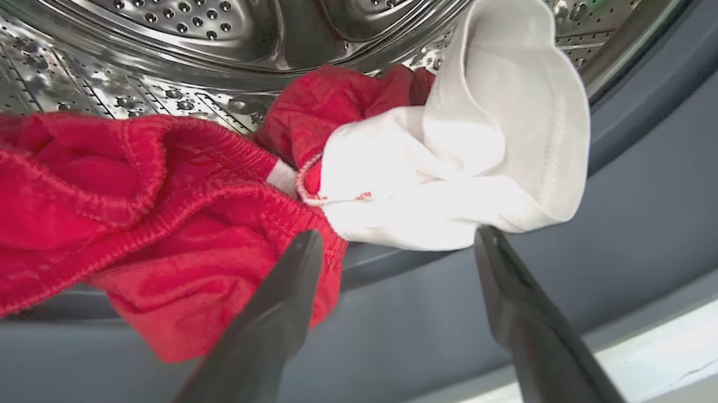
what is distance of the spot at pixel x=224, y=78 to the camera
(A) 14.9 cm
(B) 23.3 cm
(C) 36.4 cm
(C)
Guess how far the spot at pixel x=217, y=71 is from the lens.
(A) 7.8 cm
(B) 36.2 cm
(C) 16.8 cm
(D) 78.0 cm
(B)
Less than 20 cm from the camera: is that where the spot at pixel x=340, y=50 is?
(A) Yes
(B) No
(B)
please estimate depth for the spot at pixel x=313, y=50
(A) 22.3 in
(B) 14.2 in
(B)
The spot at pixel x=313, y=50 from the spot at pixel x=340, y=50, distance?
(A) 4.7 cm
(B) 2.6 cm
(B)
